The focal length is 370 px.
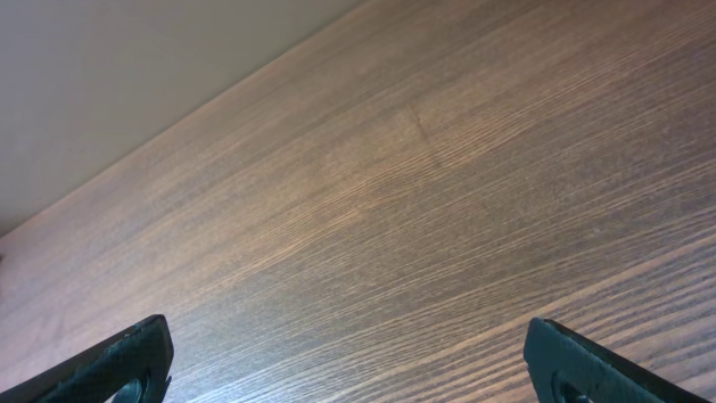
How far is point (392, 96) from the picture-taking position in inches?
14.43

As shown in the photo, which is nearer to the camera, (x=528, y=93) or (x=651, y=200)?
(x=651, y=200)

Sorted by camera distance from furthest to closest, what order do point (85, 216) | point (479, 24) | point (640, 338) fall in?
1. point (85, 216)
2. point (479, 24)
3. point (640, 338)

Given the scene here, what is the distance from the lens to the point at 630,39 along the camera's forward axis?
0.273 meters

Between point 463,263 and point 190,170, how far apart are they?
1.247 feet

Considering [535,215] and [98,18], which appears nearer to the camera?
[535,215]

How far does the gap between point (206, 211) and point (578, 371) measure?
38.8cm

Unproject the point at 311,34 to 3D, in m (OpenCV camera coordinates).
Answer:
(-0.070, -0.250, 0.550)

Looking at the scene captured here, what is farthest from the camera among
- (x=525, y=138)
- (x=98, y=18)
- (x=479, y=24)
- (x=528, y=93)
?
(x=98, y=18)

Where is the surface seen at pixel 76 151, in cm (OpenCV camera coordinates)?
(-45.8, -8.1, 59.3)

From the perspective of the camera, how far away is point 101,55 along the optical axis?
0.505 meters

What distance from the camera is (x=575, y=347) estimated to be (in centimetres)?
7.6

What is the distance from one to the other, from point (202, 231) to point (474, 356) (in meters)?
0.296

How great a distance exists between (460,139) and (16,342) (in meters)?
0.540

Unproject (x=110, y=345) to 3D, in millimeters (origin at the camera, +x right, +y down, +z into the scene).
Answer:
(-49, 29, 73)

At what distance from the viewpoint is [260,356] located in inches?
10.23

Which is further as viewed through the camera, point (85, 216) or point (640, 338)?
point (85, 216)

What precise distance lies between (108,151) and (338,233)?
1.704 feet

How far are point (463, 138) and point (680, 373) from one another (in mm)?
190

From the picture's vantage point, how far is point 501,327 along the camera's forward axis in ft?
0.654

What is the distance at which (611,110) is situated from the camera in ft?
0.805

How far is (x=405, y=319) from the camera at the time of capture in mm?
226

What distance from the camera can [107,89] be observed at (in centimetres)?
53.9
